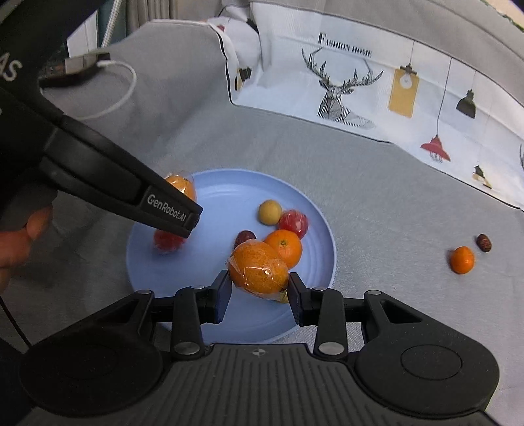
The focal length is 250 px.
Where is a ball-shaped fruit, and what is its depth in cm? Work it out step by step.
Location: (255, 268)
Opposite edges: (237, 287), (277, 254)
Apparent span = sqrt((277 - 237)^2 + (287 - 254)^2) = 52 px
Real span: about 2.8 cm
Distance = focal length * real span / apparent span = 250 * 2.8 / 52 = 13.5 cm
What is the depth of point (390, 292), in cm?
22.1
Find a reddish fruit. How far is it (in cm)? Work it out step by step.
Location: (291, 221)
Opposite edges: (281, 216), (307, 228)
Apparent span = sqrt((307 - 281)^2 + (228 - 216)^2) = 29 px
Real span: about 2.9 cm
Distance = focal length * real span / apparent span = 250 * 2.9 / 29 = 25.0 cm
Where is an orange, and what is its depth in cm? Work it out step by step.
Location: (286, 243)
Opposite edges: (274, 231), (299, 259)
Apparent span = sqrt((299 - 274)^2 + (259 - 231)^2) = 38 px
Real span: about 3.5 cm
Distance = focal length * real span / apparent span = 250 * 3.5 / 38 = 23.0 cm
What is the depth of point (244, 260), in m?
0.13
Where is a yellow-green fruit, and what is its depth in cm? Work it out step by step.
Location: (270, 210)
Opposite edges: (270, 200), (270, 225)
Apparent span = 225 - 200 = 25 px
Real span: about 2.7 cm
Distance = focal length * real span / apparent span = 250 * 2.7 / 25 = 27.0 cm
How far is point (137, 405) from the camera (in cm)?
3.4
